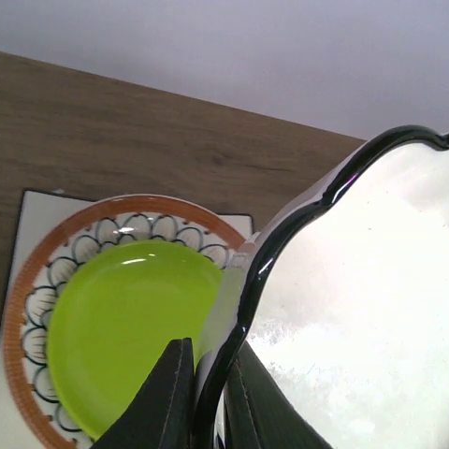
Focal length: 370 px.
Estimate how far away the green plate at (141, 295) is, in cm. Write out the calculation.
Actual size ≈ 14.0 cm
Opposite edges: (54, 385), (196, 253)
Size in pixels = √((196 - 54)² + (385 - 253)²) = 194 px
Distance from the camera = focal length · actual size / size in pixels = 370 · 14.0 / 194 = 26.7 cm
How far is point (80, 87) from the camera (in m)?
0.405
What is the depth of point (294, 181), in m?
0.458
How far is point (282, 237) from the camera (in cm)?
8.2
